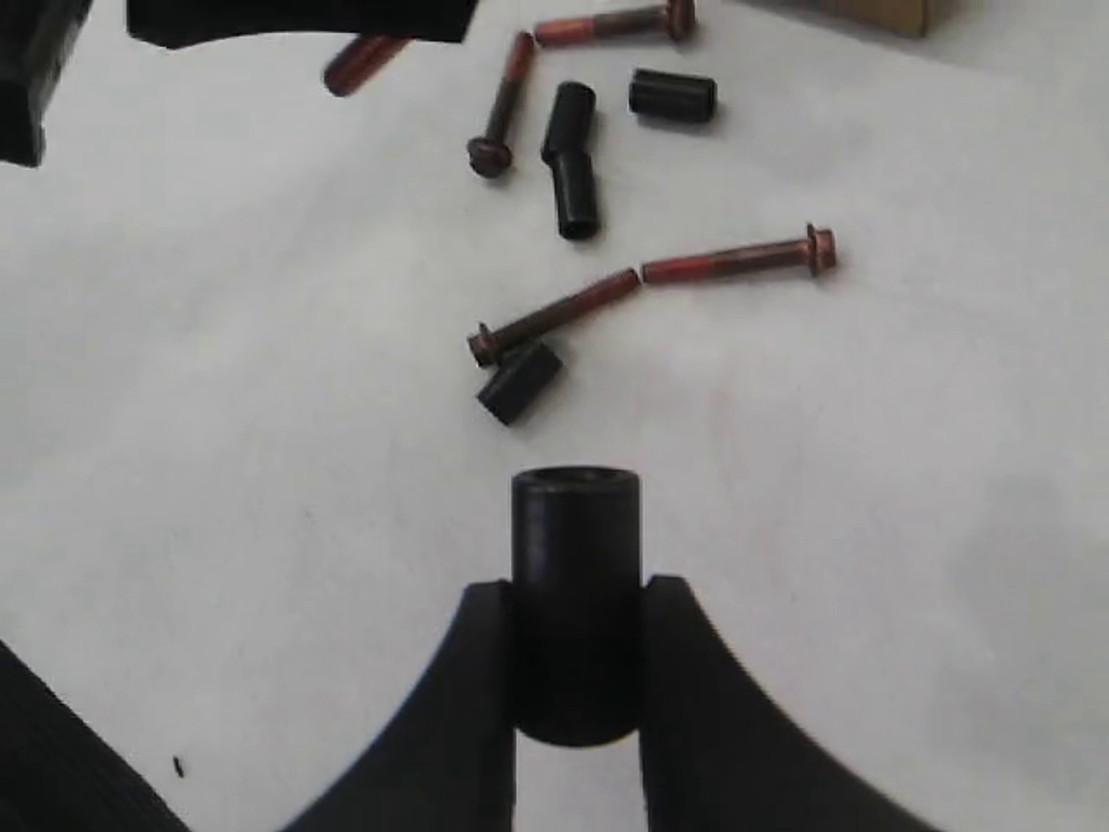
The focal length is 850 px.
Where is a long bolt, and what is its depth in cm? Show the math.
Pixel: (487, 345)
Edge pixels: (471, 352), (634, 269)
Apparent size = sqrt((634 - 471)**2 + (352 - 269)**2) = 183 px
Actual size ~ 7.0 cm
Depth = focal length * actual size / apparent size = 850 * 7.0 / 183 = 32.5 cm
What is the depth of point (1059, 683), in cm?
25.7
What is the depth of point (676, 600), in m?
0.106
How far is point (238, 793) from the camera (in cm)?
31.5
